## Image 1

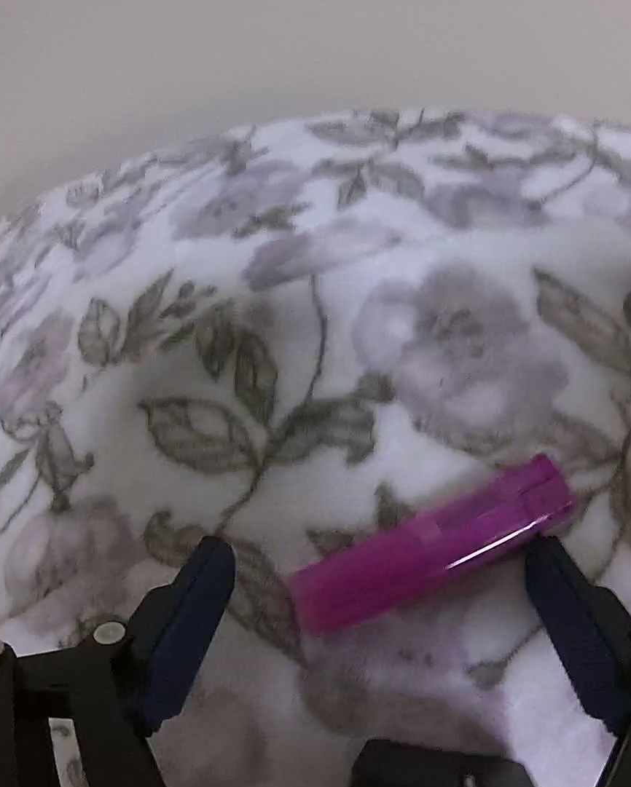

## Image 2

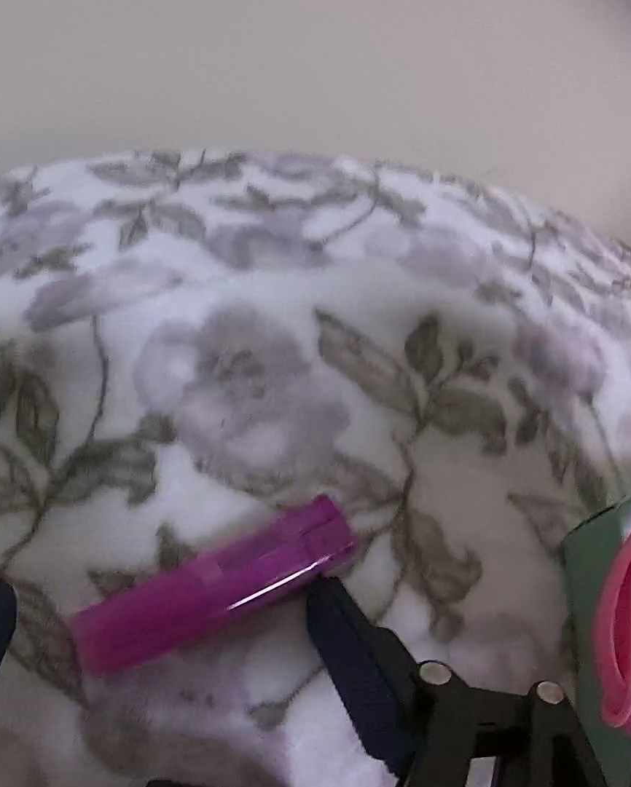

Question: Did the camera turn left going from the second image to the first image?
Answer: yes

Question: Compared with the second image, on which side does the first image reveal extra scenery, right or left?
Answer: left

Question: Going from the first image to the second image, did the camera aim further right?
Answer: yes

